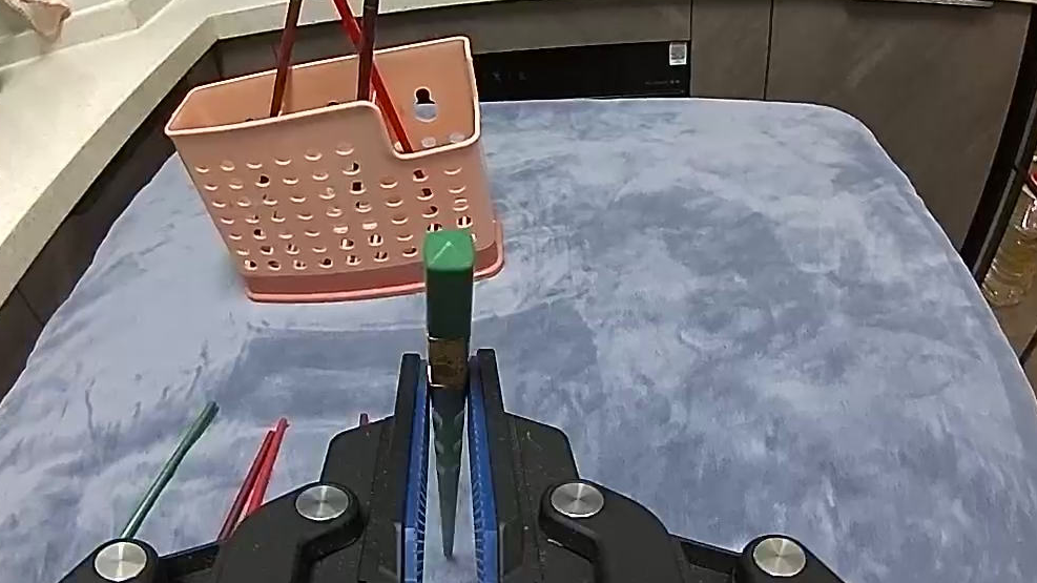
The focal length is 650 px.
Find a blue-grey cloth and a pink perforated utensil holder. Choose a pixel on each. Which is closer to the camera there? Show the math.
Blue-grey cloth: pixel (752, 335), depth ≈ 34.2 cm
Pink perforated utensil holder: pixel (315, 203), depth ≈ 39.1 cm
Compare the depths: 34.2 < 39.1
Closer to the camera: blue-grey cloth
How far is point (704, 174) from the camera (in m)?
0.475
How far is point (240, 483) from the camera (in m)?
0.326
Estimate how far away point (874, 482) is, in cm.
25.2
